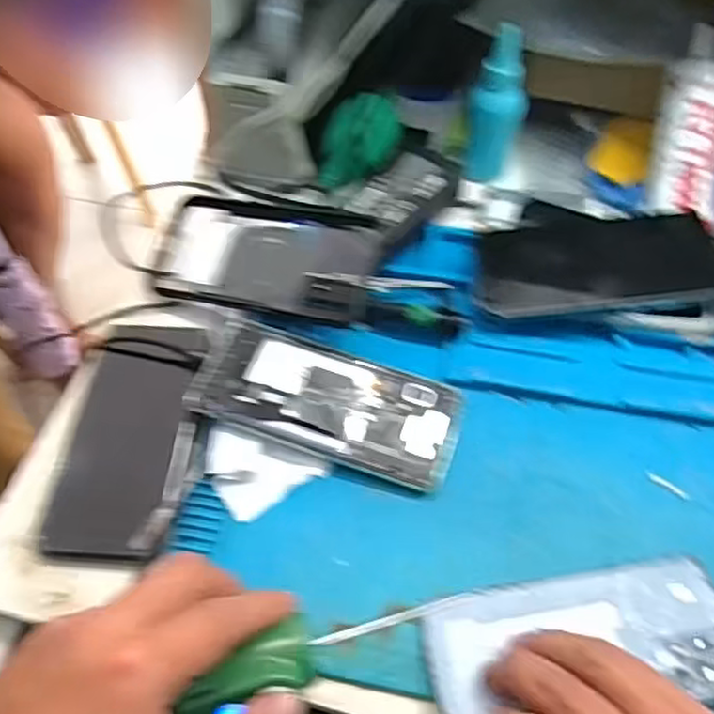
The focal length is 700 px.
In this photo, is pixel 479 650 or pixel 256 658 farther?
pixel 479 650

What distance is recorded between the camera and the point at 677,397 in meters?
0.440

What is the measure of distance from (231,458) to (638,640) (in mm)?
241

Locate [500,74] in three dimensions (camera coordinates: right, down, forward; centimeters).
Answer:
(10.4, -20.4, 50.3)

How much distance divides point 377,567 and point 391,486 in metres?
0.048

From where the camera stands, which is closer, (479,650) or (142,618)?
(142,618)

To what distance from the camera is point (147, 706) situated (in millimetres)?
249

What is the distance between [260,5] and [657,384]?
41.1cm

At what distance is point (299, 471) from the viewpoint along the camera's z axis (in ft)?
1.363

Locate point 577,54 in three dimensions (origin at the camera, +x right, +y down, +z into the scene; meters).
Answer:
(0.157, -0.215, 0.494)

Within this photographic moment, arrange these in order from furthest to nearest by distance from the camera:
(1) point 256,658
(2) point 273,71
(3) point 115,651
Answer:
(2) point 273,71, (1) point 256,658, (3) point 115,651

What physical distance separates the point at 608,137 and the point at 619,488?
0.965 feet

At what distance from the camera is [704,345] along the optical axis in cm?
46.2

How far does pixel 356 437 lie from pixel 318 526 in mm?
57

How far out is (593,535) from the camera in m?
0.392

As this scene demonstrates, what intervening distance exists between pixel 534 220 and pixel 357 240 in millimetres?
144

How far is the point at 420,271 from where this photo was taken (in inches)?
19.85

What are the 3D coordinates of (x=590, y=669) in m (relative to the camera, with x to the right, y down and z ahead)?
(0.099, 0.133, 0.298)

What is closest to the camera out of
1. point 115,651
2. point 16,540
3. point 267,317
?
point 115,651

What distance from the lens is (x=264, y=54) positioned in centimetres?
55.5

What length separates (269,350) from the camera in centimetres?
45.2

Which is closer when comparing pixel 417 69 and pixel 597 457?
pixel 597 457

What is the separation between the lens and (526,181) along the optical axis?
0.560 metres
